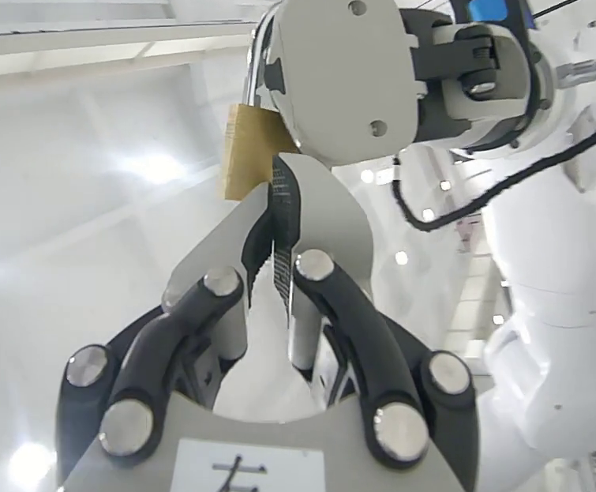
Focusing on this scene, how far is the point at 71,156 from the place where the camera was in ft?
8.544

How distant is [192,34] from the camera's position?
283.0cm

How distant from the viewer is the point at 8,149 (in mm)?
2279

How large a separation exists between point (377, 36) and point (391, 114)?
27 millimetres

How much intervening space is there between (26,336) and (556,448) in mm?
2758

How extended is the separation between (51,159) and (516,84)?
3041 millimetres

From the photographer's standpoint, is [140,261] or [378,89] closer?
[378,89]

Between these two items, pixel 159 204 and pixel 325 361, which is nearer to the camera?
pixel 325 361

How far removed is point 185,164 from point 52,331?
1.722 metres

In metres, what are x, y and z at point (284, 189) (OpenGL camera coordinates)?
(-0.003, 0.017, -0.117)

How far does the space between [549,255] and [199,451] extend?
0.323m

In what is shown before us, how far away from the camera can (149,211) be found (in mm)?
3033

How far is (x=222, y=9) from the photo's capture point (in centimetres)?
336.2

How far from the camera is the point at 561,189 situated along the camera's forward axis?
280mm

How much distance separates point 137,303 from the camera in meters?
2.889

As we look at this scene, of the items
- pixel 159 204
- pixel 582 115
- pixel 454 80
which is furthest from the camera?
pixel 159 204

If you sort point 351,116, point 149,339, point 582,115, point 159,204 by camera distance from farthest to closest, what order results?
point 159,204, point 582,115, point 351,116, point 149,339

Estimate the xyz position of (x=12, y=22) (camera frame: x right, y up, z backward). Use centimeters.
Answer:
(-204.2, 157.3, -221.0)

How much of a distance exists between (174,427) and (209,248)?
0.047m

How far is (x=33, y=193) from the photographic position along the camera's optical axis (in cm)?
239.5

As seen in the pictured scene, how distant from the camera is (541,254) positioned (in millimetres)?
314

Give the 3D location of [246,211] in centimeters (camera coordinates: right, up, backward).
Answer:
(-1.5, 1.1, -11.9)
